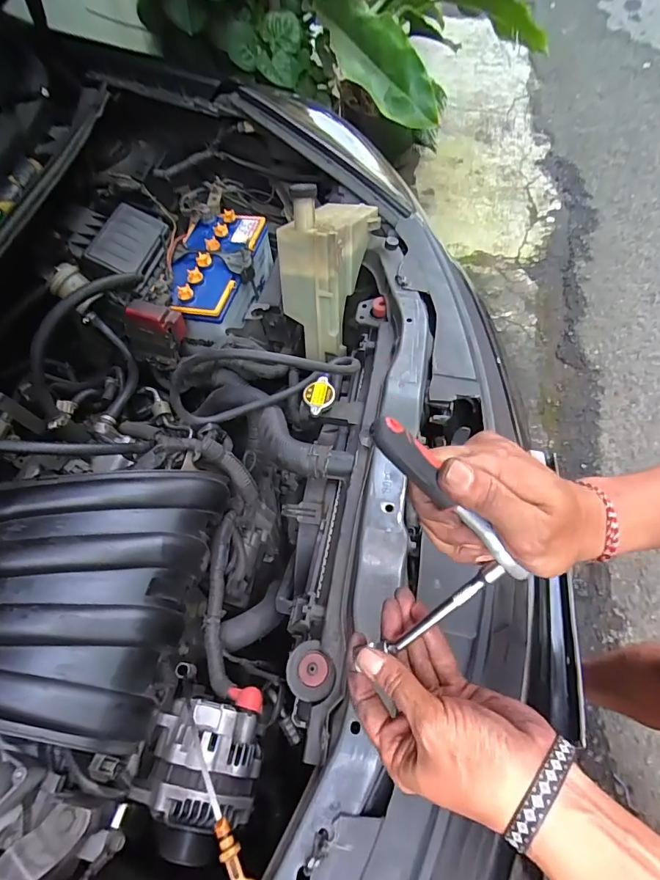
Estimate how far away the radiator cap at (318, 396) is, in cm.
61.7
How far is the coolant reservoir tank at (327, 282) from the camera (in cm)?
72.0
